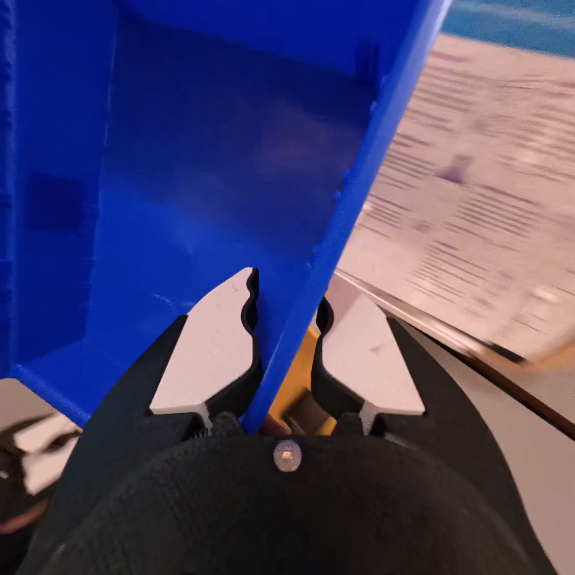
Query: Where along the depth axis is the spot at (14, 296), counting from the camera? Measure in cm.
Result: Roughly 17.1 cm
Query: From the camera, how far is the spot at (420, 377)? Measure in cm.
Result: Roughly 7.0 cm
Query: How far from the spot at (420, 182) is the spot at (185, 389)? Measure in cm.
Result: Roughly 25.7 cm
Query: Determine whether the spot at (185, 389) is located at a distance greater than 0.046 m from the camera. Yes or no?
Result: Yes
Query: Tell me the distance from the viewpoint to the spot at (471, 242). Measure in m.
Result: Roughly 0.231 m
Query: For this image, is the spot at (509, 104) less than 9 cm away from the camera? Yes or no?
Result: No
